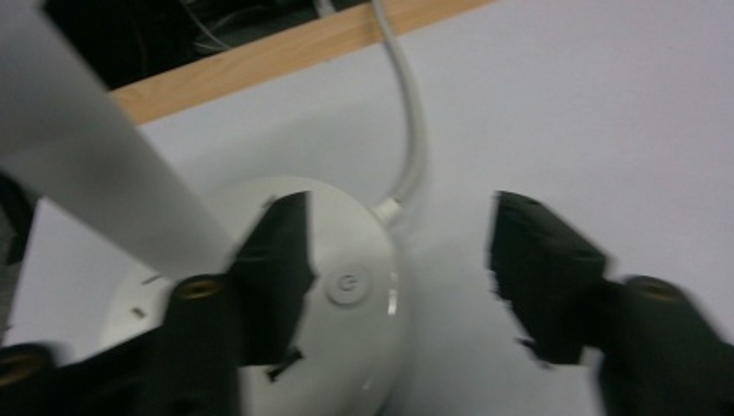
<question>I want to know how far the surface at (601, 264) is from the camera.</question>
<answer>70mm</answer>
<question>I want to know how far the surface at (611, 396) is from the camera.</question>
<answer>65mm</answer>
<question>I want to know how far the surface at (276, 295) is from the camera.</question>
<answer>75mm</answer>
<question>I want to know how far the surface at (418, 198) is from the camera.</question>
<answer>186mm</answer>
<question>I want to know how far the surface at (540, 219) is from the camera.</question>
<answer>85mm</answer>
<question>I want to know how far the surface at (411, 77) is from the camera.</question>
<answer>237mm</answer>
